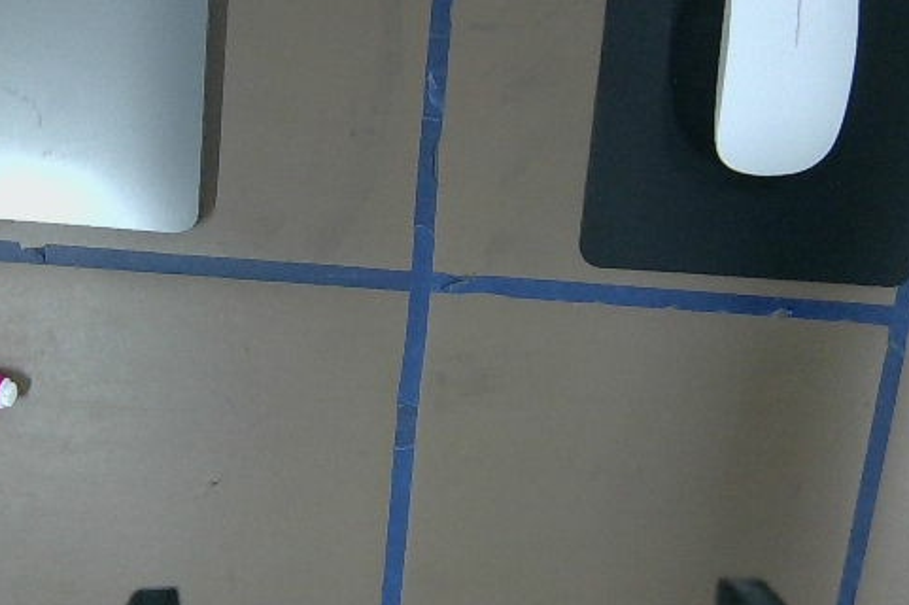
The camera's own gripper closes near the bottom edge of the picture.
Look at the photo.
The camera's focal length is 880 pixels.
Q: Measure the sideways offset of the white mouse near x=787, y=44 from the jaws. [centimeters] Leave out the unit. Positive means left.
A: -16.5
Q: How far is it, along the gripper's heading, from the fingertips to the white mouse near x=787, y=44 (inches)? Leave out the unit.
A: 9.4
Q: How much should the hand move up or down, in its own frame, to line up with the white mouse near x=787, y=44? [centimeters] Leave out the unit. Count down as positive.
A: -13.8
